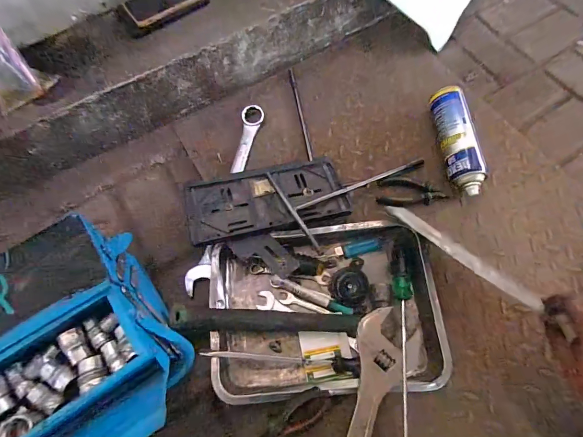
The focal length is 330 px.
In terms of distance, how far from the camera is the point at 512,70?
0.76 metres

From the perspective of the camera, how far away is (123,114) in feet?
2.09

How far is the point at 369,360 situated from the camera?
48.8 cm

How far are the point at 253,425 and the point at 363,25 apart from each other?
2.741 ft

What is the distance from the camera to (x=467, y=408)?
50.7 centimetres

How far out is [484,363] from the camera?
527 millimetres

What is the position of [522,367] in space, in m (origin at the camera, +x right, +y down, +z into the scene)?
(0.360, 0.233, 0.517)

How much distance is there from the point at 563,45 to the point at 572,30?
0.05 meters

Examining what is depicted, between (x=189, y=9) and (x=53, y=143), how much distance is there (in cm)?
36.4

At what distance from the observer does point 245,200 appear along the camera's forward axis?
23.47 inches

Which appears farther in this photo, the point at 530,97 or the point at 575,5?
the point at 575,5

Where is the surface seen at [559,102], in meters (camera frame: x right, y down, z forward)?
(0.571, -0.247, 0.706)

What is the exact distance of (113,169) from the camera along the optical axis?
64.0 cm

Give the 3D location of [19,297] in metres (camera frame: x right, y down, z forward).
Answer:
(-0.314, 0.091, 0.383)

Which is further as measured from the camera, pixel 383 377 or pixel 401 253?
pixel 401 253

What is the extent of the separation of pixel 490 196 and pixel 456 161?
10.0 cm

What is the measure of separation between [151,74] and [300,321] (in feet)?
1.70

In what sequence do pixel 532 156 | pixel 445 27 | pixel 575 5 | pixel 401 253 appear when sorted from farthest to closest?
1. pixel 575 5
2. pixel 445 27
3. pixel 532 156
4. pixel 401 253

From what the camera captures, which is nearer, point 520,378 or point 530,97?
point 520,378

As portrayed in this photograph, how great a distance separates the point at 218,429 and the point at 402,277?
0.36 metres

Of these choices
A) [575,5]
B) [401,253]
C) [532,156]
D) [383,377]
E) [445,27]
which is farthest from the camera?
[575,5]

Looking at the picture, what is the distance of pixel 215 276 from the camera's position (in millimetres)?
553

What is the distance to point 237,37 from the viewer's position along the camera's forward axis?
66.2 centimetres
